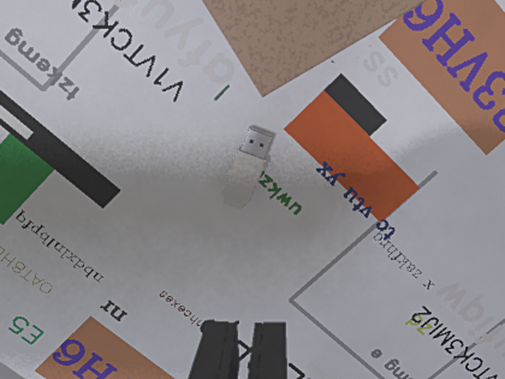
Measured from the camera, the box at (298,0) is 8.3 inches away.
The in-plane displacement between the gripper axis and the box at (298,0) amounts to 0.5 inches to the right and 3.3 inches up.
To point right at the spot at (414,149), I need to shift 2.8 inches to the right and 0.1 inches up.
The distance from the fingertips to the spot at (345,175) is 5.3 inches.
